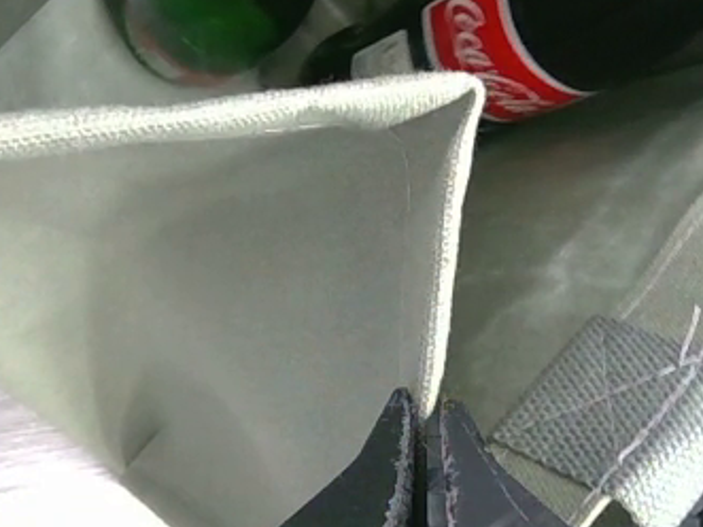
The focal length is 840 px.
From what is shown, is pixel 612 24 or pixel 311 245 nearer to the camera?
pixel 311 245

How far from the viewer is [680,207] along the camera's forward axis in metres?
0.203

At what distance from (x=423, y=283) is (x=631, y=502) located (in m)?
0.056

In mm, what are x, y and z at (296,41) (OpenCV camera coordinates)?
(-25, -103, 399)

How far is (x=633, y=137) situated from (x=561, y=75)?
3.2 centimetres

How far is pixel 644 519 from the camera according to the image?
0.145 meters

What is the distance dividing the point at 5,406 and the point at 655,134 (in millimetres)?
291

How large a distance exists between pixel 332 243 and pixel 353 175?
0.76 inches

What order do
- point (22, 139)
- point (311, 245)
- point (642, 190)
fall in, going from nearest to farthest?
point (22, 139), point (311, 245), point (642, 190)

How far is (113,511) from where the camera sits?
0.390 meters

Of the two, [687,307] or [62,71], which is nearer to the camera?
[687,307]

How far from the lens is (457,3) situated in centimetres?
27.7

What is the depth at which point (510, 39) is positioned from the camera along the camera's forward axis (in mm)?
262

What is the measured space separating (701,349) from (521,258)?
0.237 ft

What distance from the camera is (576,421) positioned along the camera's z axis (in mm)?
167

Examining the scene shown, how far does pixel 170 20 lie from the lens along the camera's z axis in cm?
34.7

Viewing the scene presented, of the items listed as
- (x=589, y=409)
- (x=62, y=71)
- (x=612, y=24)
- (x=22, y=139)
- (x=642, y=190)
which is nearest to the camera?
(x=22, y=139)

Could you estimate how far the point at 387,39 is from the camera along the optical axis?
315 mm

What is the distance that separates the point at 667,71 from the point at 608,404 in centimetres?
13.7

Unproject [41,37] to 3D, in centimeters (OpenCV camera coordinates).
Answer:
(-13.4, -9.8, 38.5)

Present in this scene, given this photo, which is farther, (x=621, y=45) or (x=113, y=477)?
(x=113, y=477)

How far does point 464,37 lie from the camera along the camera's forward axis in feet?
0.909

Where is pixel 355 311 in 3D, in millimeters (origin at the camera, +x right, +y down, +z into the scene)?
(1, 10, 180)
